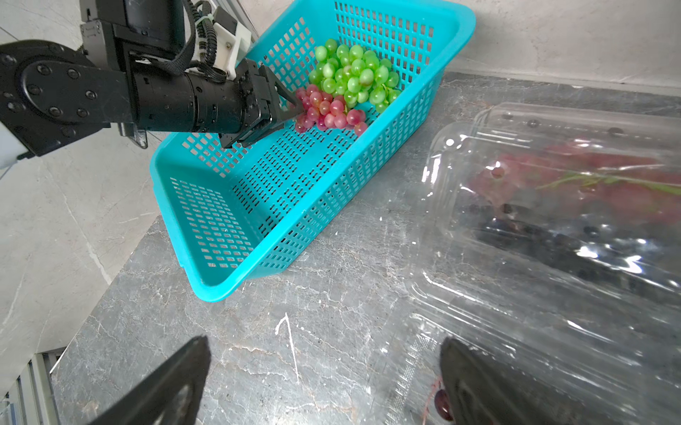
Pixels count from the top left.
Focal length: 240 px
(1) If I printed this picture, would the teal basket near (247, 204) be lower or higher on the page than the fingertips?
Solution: higher
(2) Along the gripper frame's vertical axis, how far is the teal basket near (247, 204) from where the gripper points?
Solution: 68 mm down
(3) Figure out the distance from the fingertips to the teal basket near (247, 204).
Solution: 314 mm
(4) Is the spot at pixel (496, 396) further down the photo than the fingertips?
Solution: yes
